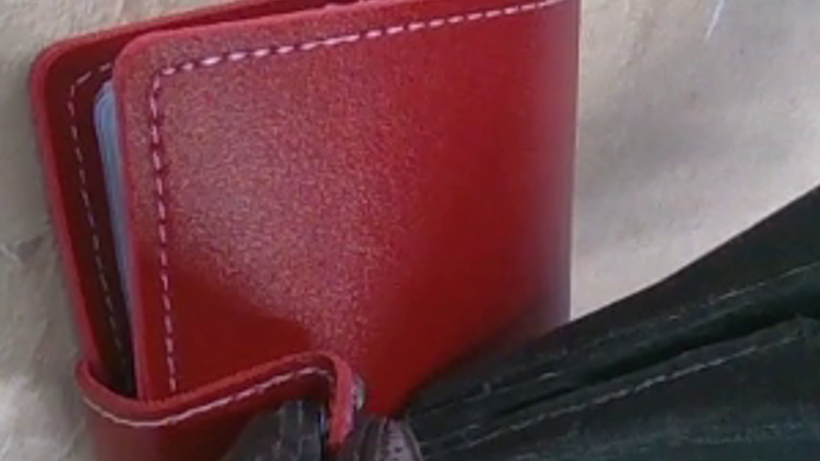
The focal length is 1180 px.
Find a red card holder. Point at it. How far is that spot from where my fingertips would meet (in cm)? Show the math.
Where the fingertips would meet: pixel (336, 440), depth ≈ 14.8 cm
Red card holder: pixel (344, 113), depth ≈ 14.2 cm
Forward = object depth − fingertip depth = 14.2 − 14.8 = -0.6 cm
Right of the fingertips ≈ 0.1 cm
Down from the fingertips ≈ -4.0 cm
Total distance = √(forward² + right² + down²) = √((-0.6)² + 0.1² + (-4.0)²) = 4.0 cm
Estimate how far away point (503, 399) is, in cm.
15.4
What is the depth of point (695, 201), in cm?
22.2
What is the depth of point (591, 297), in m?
0.214
